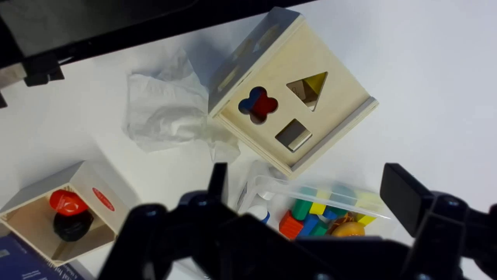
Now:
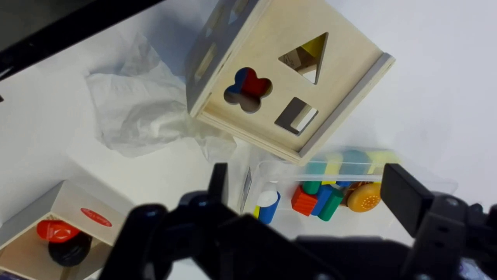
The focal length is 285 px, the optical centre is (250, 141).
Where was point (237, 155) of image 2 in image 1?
[238, 168]
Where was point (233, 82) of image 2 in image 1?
[247, 96]
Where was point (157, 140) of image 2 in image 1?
[174, 138]
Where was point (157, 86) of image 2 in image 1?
[184, 93]
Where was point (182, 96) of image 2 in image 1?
[203, 104]
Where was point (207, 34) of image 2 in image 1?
[233, 59]
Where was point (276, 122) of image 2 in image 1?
[276, 137]
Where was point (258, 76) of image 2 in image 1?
[268, 95]
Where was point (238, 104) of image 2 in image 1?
[248, 115]
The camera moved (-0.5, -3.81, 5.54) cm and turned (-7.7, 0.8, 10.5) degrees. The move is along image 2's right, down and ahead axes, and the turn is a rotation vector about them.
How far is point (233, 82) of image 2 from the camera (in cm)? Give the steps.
In image 1: (247, 96)
Lens distortion: small
Without the rotation = (247, 96) rotated by (7.7, -0.8, -10.5) degrees = (231, 58)
Disparity in y = 58 - 82 = -24 px
Pixels from centre = 58 - 141 = -83 px
Depth = (focal length * move down - pixels from centre * move ahead) / disparity = (285 * (-3.81) - (-83) * 5.54) / (-24) = (-1085.85 - (-459.82)) / (-24) = -626.03 / (-24) = 26.1 cm
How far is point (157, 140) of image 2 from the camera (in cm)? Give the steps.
In image 1: (174, 138)
Lens distortion: small
Without the rotation = (174, 138) rotated by (7.7, -0.8, -10.5) degrees = (166, 114)
Disparity in y = 114 - 140 = -26 px
Pixels from centre = 114 - 141 = -27 px
Depth = (focal length * move down - pixels from centre * move ahead) / disparity = (285 * (-3.81) - (-27) * 5.54) / (-26) = (-1085.85 - (-149.58)) / (-26) = -936.27 / (-26) = 36.0 cm
